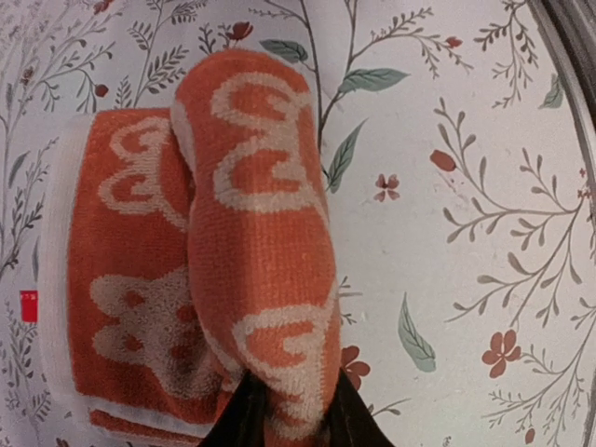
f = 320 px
The floral cloth at (x=484, y=185) is at a depth of 10.9 centimetres.
Measured point to point, the floral cloth at (x=484, y=185) and the spot at pixel (x=92, y=75) are 20.2 centimetres apart.
In this image, the depth of the spot at pixel (x=474, y=60) is roughly 11.6 centimetres.
Comparing the spot at pixel (x=115, y=20) with the spot at pixel (x=304, y=277), the nearer to the camera is the spot at pixel (x=304, y=277).
Seen from the camera, the spot at pixel (x=92, y=75) lies at a depth of 14.1 centimetres.
The range from the camera to the spot at pixel (x=357, y=48) is 12.3 centimetres.
